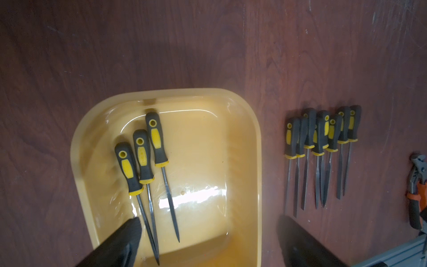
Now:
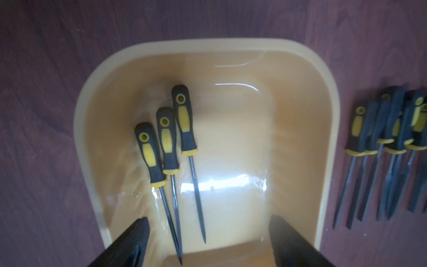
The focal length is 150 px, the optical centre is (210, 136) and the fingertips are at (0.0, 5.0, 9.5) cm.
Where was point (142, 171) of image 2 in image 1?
[121, 182]
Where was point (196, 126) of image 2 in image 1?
[166, 143]
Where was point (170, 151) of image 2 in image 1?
[145, 164]
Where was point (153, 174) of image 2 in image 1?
[130, 184]
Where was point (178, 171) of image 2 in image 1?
[152, 180]
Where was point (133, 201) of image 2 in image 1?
[113, 209]
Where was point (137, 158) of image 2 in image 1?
[116, 172]
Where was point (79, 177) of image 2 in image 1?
[62, 192]
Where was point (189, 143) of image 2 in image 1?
[161, 157]
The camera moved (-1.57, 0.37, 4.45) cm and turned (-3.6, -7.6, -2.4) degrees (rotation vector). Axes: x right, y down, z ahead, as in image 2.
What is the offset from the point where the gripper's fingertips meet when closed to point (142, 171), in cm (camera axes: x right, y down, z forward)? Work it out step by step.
Same point in image 1: (121, 182)
Lens distortion: small
With the camera's turn undone = (121, 182) rotated by (3.6, 7.6, 2.4) degrees = (146, 166)
Parallax in y = 166 - 171 = -5 px, too small to triangulate
Depth by eye ≈ 15.3 cm
Right of the camera ≈ -6.9 cm
Down from the camera ≈ 3.3 cm
From the fingertips = (right, down, depth) - fingertips = (-6.9, 3.3, 15.3) - (0.0, 5.0, 9.5) = (-6.9, -1.7, 5.8) cm
Would closing now pinch that exact spot? no
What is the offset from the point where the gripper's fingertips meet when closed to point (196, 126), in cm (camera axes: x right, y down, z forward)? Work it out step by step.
Same point in image 1: (166, 143)
Lens distortion: small
With the camera's turn undone = (166, 143) rotated by (3.6, 7.6, 2.4) degrees = (187, 132)
Parallax in x = 187 - 196 = -9 px, too small to triangulate
Depth by eye ≈ 15.5 cm
Right of the camera = (x - centre x) * depth / focal length = (196 - 210) * 15.5 / 150 = -1.4 cm
Down from the camera = (y - centre y) * depth / focal length = (126 - 136) * 15.5 / 150 = -1.0 cm
From the fingertips = (right, down, depth) - fingertips = (-1.4, -1.0, 15.5) - (0.0, 5.0, 9.5) = (-1.4, -6.0, 6.0) cm
Would closing now pinch that exact spot? no
